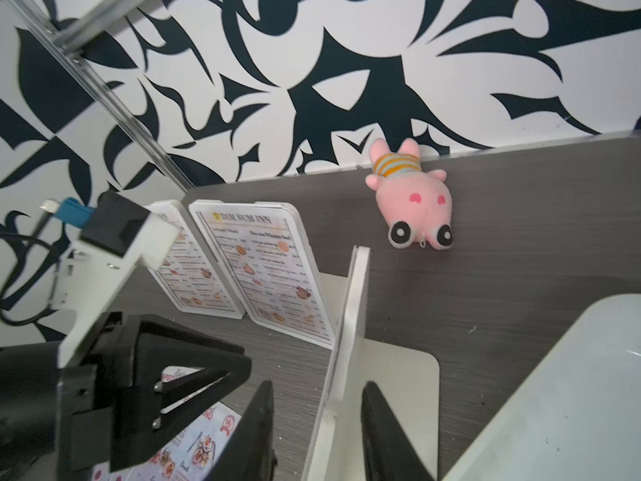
Which side of the pink plush toy, right or left from the camera's view, can a gripper come in from sideways with no risk of bumping the DIM SUM INN menu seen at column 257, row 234? Answer: Right
Sweeping across the image from its right edge, which of the DIM SUM INN menu or the pink plush toy would the gripper draw level with first? Answer: The pink plush toy
